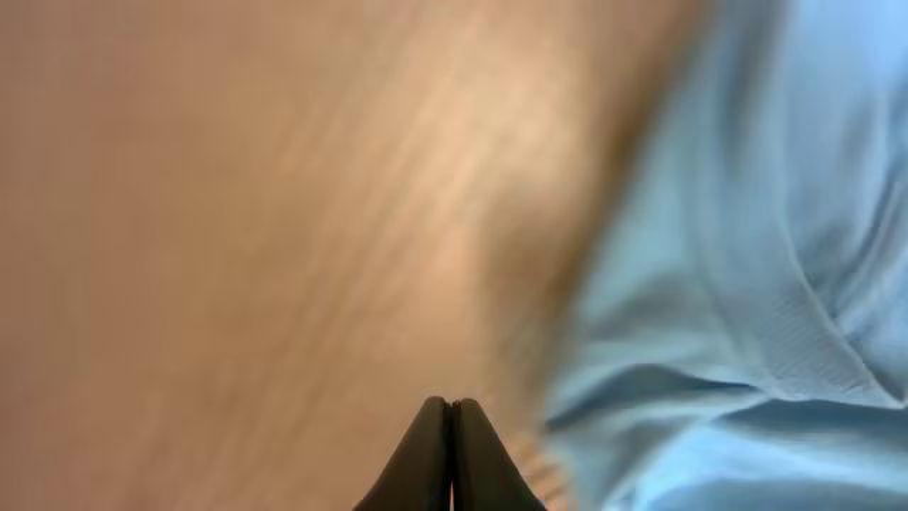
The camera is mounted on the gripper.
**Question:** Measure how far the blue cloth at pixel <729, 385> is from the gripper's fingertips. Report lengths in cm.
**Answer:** 8.7 cm.

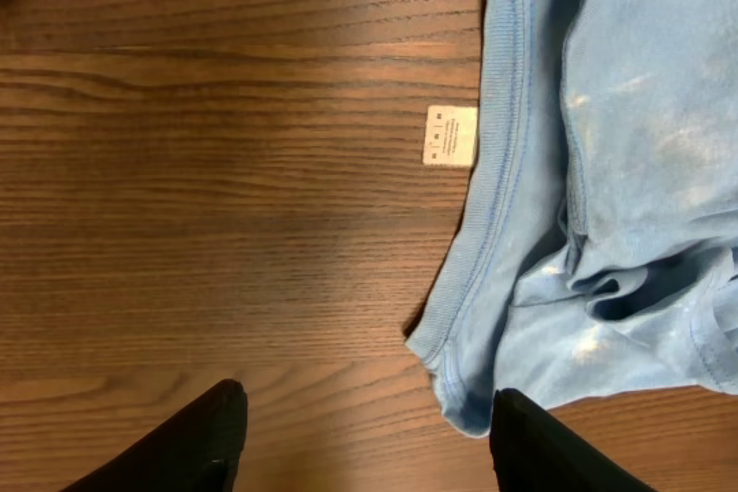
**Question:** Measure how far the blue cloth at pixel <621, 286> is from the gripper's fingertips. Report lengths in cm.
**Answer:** 19.6 cm.

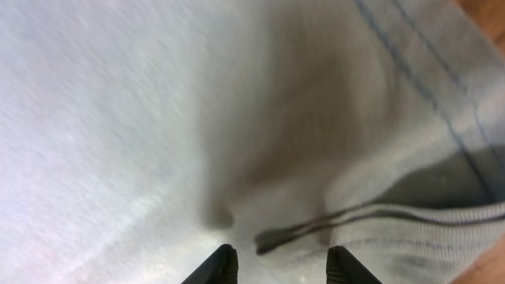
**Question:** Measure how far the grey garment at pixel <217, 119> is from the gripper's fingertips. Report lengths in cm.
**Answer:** 5.0 cm.

